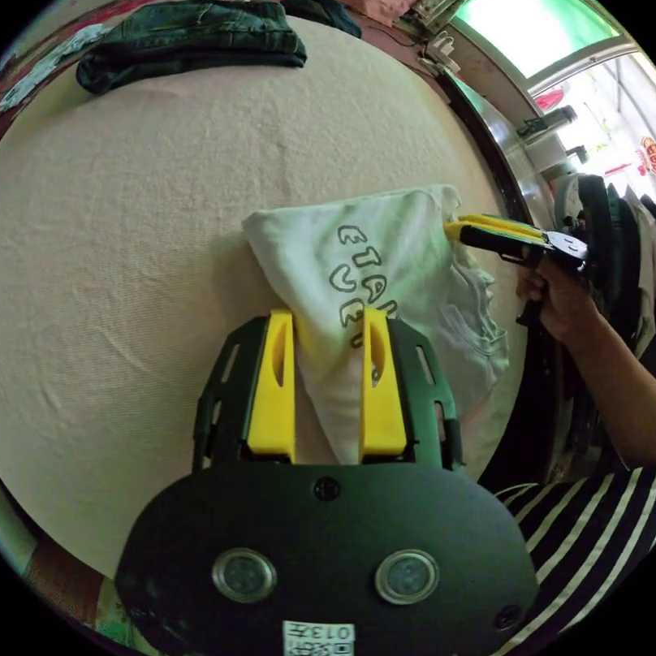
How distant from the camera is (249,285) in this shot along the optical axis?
145mm

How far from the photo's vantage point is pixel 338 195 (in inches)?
6.84

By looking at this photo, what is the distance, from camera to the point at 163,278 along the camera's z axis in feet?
0.403

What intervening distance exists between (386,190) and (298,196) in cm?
9.3

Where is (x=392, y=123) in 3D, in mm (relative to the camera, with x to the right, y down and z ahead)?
(82, -257, 209)

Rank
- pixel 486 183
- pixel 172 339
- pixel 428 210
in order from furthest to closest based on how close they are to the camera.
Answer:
pixel 486 183, pixel 428 210, pixel 172 339

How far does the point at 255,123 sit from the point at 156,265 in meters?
0.150

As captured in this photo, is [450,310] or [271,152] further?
[450,310]

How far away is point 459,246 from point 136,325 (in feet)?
0.989

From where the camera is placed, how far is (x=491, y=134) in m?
0.283

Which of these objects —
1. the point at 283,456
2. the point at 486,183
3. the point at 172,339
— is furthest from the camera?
the point at 486,183

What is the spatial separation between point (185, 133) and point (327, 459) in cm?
28.4

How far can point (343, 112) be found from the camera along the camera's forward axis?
0.181m

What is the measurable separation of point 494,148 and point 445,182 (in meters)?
0.250

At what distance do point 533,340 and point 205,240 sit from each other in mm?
504

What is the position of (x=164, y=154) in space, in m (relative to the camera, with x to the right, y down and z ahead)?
(-0.128, -0.131, 0.117)

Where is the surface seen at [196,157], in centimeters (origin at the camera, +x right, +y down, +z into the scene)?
(-10.3, -12.9, 12.8)

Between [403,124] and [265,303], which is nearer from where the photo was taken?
[265,303]

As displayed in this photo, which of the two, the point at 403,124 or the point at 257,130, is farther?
the point at 403,124

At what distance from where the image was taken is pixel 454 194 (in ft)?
0.749

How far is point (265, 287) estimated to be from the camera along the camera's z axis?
0.490 ft

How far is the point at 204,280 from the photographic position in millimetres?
134

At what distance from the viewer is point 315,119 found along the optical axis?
6.61 inches
